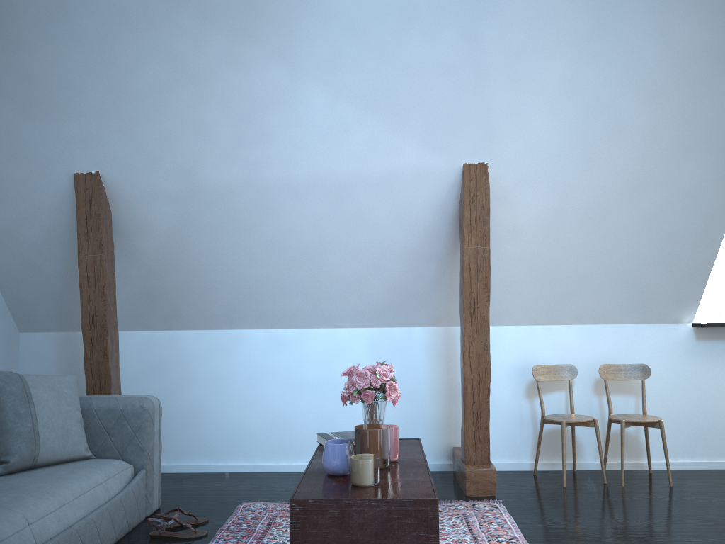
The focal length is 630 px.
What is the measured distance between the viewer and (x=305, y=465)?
419 cm

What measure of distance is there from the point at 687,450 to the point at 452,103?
9.07ft

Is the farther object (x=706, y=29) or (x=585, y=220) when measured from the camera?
(x=585, y=220)

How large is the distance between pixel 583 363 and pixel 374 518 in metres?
2.81

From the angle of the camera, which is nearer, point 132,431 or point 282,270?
point 132,431

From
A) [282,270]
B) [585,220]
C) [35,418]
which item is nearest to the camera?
[35,418]

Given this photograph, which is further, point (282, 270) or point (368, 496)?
point (282, 270)

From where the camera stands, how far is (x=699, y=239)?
3.79m

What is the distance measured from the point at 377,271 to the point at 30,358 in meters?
2.48

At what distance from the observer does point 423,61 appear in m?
3.19

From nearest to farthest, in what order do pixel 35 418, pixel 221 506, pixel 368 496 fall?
pixel 368 496, pixel 35 418, pixel 221 506

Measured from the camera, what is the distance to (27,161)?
11.7ft

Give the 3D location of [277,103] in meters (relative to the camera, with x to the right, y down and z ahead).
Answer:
(-0.45, -0.90, 3.33)

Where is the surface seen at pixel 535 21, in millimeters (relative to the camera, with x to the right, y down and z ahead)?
(846, -1223, 3069)

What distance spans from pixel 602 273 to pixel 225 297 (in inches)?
95.2

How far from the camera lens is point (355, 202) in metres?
3.68

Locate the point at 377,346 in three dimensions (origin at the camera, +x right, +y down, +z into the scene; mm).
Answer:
(98, 505, 4242)

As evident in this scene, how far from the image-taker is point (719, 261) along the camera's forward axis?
18.5 m

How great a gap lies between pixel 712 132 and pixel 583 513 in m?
2.14

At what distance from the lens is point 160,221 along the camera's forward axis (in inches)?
149

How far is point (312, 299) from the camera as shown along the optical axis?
4.12 meters

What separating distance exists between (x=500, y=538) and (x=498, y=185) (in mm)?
1870

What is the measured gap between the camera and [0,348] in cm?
411
